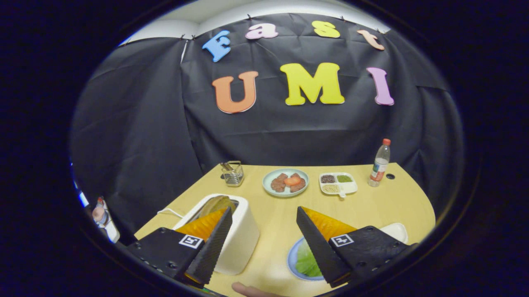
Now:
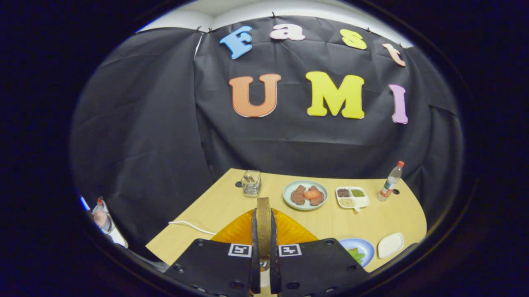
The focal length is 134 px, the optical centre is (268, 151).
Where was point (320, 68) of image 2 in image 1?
[294, 60]
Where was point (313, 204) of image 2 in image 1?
[293, 191]
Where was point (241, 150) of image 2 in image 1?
[228, 145]
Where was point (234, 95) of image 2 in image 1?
[218, 95]
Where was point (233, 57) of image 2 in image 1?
[214, 60]
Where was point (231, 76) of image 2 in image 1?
[214, 78]
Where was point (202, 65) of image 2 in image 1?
[188, 70]
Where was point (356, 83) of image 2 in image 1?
[331, 70]
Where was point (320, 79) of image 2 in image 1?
[294, 70]
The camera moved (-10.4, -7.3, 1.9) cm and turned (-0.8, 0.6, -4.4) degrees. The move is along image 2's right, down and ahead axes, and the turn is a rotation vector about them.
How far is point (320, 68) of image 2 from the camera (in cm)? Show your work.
In image 1: (294, 60)
Lens distortion: too large to triangulate
Depth by eye ≈ 58.4 cm
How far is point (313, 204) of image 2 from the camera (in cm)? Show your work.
In image 1: (293, 191)
Lens distortion: too large to triangulate
Depth by eye ≈ 47.9 cm
